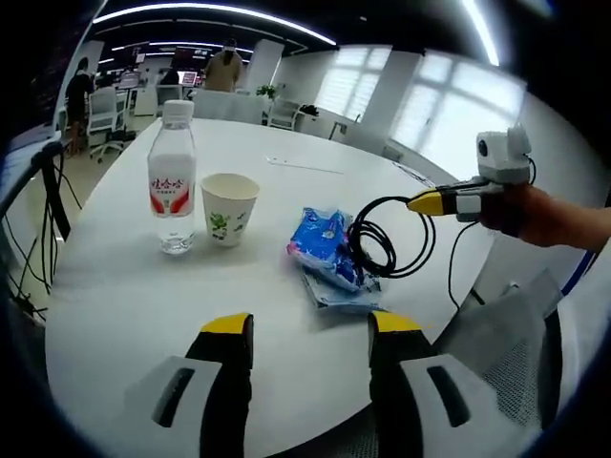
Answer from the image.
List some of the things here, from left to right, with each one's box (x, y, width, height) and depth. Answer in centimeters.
clear plastic water bottle: [148, 100, 48, 155], 14.4 cm
gray office chair: [157, 85, 25, 30], 156.2 cm
computer monitor: [178, 71, 20, 16], 207.4 cm
gray office chair: [193, 89, 41, 31], 88.1 cm
paper cup: [200, 174, 60, 72], 20.5 cm
gray office chair: [226, 94, 39, 31], 103.4 cm
green potted plant: [256, 85, 21, 16], 298.0 cm
gray office chair: [267, 99, 33, 32], 308.6 cm
blue plastic packet: [286, 207, 82, 85], 26.9 cm

